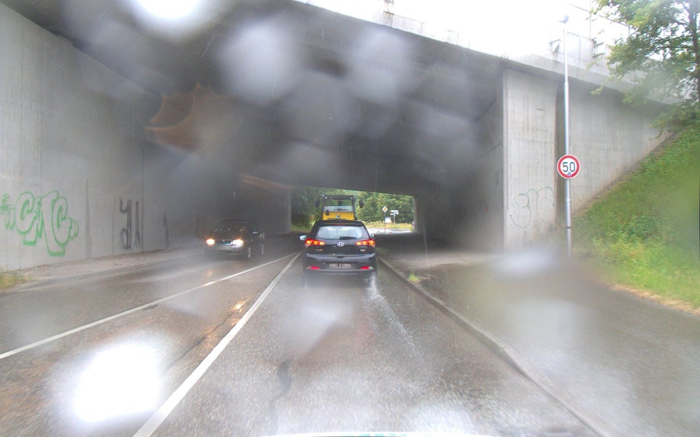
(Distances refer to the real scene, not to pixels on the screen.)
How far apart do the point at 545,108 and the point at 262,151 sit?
25.7 m

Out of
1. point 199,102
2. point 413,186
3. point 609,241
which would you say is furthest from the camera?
point 413,186

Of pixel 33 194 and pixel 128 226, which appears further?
pixel 128 226

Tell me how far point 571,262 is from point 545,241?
588cm

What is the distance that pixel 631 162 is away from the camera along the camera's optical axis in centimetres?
2526

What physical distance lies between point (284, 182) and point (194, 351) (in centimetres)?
5529

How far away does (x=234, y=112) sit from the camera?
30.3 meters

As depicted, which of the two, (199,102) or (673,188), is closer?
(673,188)

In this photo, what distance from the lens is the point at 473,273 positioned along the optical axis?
14.6 metres

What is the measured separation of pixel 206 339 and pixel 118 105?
53.5 feet

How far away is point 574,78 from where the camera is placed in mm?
22618

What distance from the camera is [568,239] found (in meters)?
20.2

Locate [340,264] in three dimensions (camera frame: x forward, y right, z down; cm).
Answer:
(1269, -33, 101)

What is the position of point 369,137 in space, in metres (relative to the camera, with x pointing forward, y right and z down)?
(36.40, 0.87, -4.55)

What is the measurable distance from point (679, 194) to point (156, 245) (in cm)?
2031

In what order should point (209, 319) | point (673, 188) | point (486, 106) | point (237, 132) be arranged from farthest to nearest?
point (237, 132) → point (486, 106) → point (673, 188) → point (209, 319)

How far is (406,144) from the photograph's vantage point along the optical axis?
37852 millimetres

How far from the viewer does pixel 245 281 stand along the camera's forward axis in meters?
14.0

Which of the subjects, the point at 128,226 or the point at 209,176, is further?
the point at 209,176

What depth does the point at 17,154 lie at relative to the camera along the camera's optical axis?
1532 centimetres

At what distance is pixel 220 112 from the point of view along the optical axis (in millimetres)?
30251

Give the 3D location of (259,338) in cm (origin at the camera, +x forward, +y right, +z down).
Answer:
(733, -119, 147)

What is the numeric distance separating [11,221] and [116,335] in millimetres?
9602
